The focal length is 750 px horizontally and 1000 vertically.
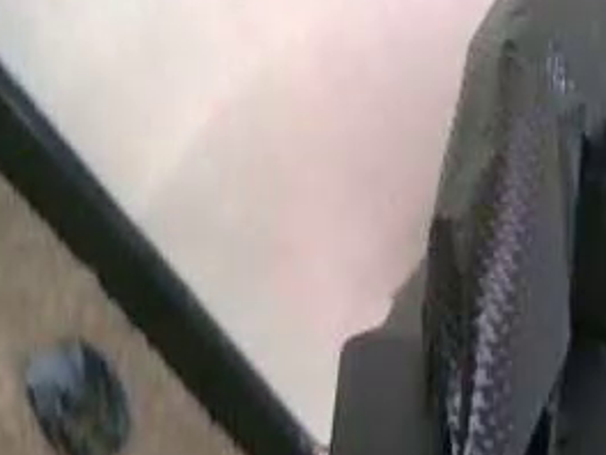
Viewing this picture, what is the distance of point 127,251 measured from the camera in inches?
18.32

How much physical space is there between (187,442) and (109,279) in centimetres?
9.3

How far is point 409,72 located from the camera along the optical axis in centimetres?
35.1

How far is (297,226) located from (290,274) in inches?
1.12

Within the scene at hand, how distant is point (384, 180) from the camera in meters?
0.384

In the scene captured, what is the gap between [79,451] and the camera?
44.6cm

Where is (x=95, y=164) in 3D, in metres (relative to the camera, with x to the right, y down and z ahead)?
(-0.116, -0.026, 0.448)

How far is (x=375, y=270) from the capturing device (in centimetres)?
41.5

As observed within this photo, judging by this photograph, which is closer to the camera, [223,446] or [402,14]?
[402,14]

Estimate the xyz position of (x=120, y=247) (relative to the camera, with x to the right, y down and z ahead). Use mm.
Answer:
(-107, 10, 464)

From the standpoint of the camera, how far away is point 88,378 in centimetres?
46.4

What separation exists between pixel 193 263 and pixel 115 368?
7.3cm

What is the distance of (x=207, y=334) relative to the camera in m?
0.479

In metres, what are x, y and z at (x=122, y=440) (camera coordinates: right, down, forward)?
(-0.108, 0.099, 0.467)

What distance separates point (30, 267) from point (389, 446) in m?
0.403

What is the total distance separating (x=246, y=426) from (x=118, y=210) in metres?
0.137

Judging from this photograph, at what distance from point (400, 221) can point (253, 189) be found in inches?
3.23

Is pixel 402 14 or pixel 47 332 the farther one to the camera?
pixel 47 332

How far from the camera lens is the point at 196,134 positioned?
16.22 inches

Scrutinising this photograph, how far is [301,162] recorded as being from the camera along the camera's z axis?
0.397 m
